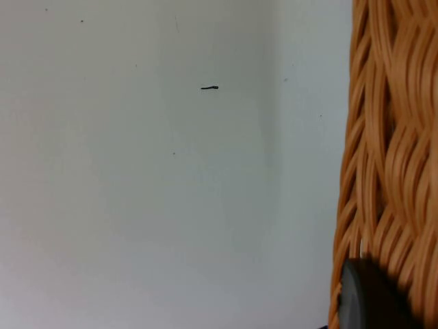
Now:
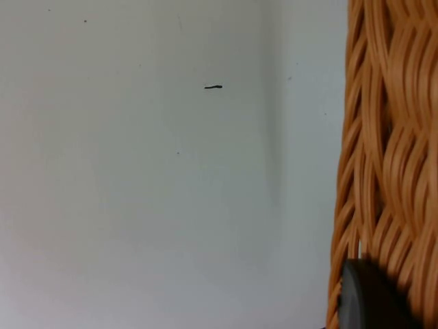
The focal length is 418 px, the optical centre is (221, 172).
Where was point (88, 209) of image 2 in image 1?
[84, 209]
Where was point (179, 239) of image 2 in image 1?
[175, 239]
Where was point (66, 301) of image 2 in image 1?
[61, 301]
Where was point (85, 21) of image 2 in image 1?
[81, 21]
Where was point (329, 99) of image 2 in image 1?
[325, 100]
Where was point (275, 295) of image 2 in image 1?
[270, 296]
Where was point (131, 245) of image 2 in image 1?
[127, 245]
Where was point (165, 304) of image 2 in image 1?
[160, 304]
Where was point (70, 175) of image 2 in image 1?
[66, 175]
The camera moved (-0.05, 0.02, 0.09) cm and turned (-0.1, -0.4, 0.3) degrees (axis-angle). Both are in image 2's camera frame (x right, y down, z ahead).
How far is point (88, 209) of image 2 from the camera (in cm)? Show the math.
Same point in image 1: (84, 209)
Lens distortion: small
Without the rotation = (84, 209) rotated by (0.1, 0.4, -0.3) degrees = (87, 209)
Shift in x = 87 − 88 = -1 px, too small to triangulate
Depth by eye ≈ 30.0 cm
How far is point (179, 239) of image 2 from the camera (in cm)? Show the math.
Same point in image 1: (175, 239)
Lens distortion: small
Without the rotation = (175, 239) rotated by (0.1, 0.4, -0.3) degrees = (178, 238)
Shift in x = 178 − 179 = -1 px, too small to triangulate
Depth by eye ≈ 33.1 cm
